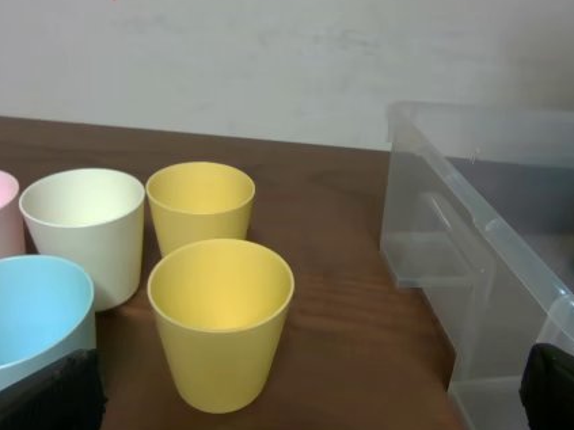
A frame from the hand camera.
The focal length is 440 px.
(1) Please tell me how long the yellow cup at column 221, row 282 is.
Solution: Approximately 0.099 metres
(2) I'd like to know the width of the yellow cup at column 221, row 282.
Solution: Approximately 0.068 metres
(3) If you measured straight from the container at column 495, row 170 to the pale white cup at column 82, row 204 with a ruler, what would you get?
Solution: Approximately 0.354 metres
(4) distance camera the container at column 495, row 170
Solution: Approximately 0.408 metres
